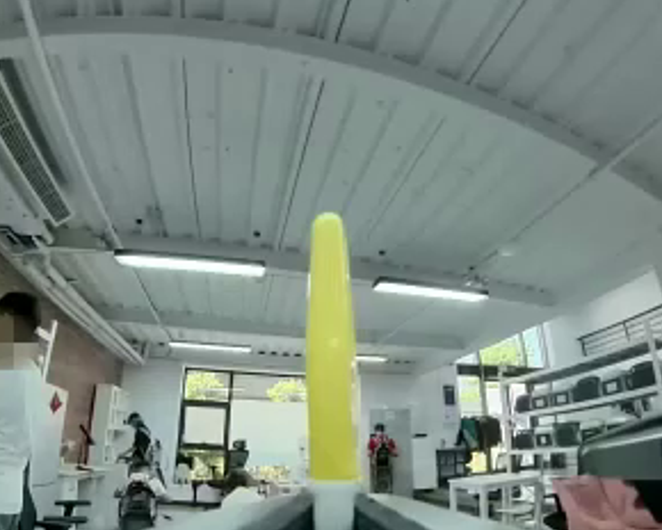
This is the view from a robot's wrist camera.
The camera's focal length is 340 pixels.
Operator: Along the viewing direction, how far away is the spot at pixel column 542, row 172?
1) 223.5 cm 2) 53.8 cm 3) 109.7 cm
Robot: 1) 223.5 cm
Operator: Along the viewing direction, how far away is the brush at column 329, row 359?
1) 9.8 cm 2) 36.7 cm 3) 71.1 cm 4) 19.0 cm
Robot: 1) 9.8 cm
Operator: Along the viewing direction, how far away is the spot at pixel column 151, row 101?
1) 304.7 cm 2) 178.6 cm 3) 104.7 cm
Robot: 2) 178.6 cm
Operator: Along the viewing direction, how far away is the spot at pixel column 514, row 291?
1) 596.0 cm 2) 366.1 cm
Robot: 2) 366.1 cm
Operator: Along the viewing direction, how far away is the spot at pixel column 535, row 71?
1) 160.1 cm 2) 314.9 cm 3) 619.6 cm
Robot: 1) 160.1 cm
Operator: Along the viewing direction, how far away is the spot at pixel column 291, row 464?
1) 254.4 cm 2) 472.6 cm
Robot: 2) 472.6 cm
